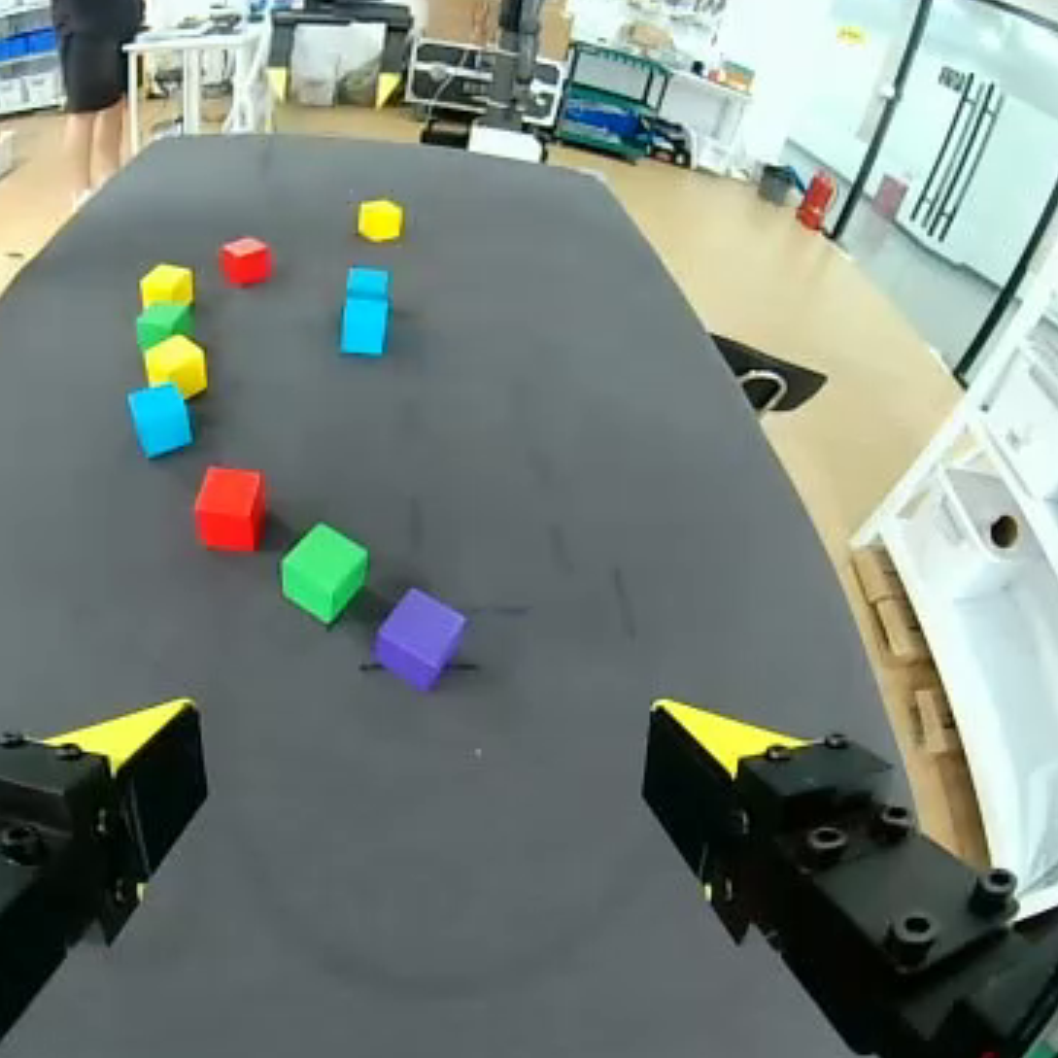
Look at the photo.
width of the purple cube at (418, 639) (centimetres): 3.2
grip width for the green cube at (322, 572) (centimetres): 3.5
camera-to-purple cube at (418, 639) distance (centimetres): 26.3
